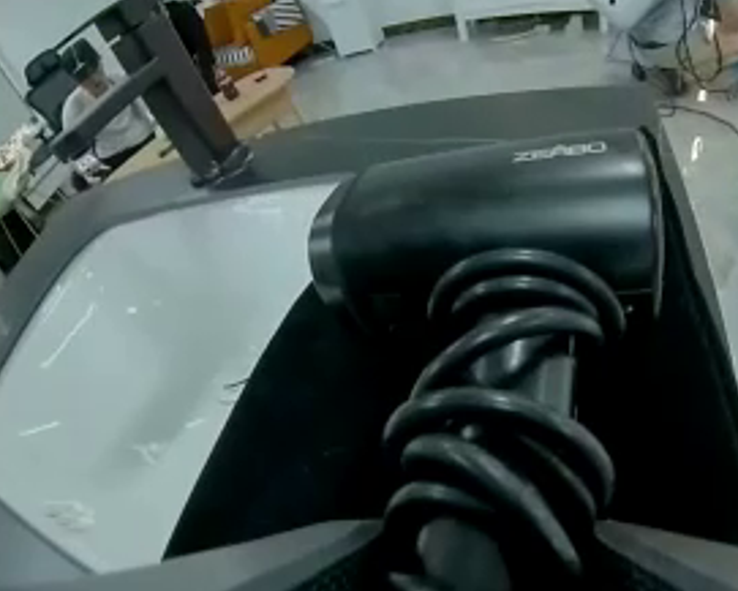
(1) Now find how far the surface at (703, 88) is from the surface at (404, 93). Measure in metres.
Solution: 1.66
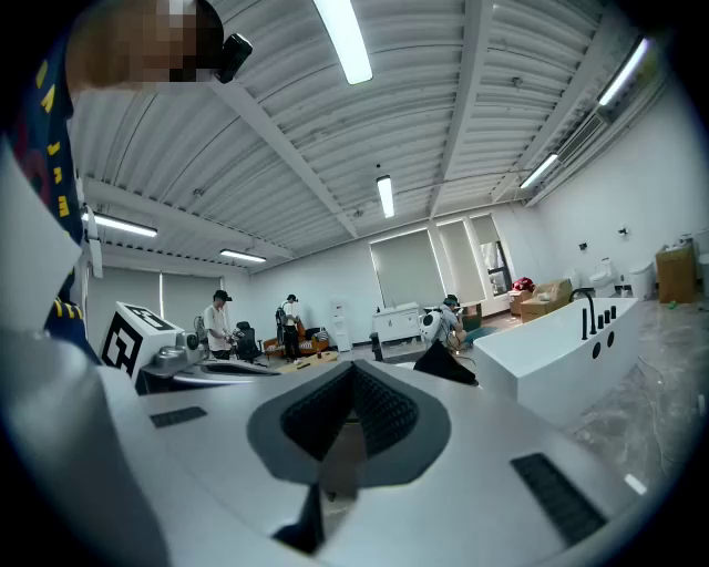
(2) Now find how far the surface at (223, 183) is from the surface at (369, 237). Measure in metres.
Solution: 3.46
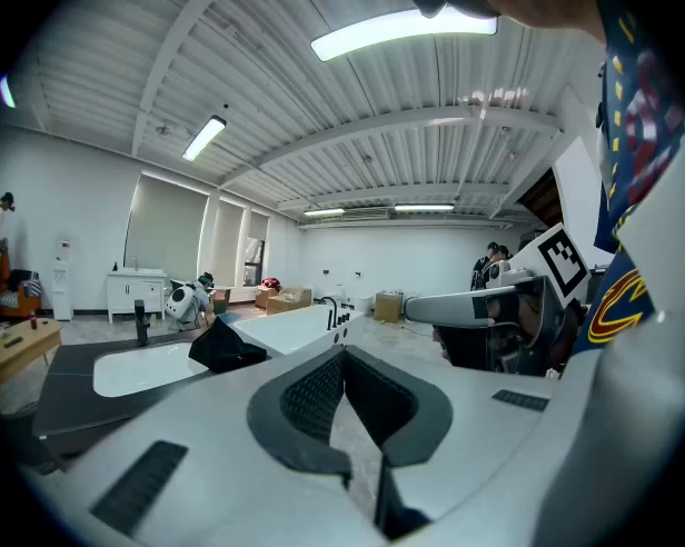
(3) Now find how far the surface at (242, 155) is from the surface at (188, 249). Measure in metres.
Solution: 2.30
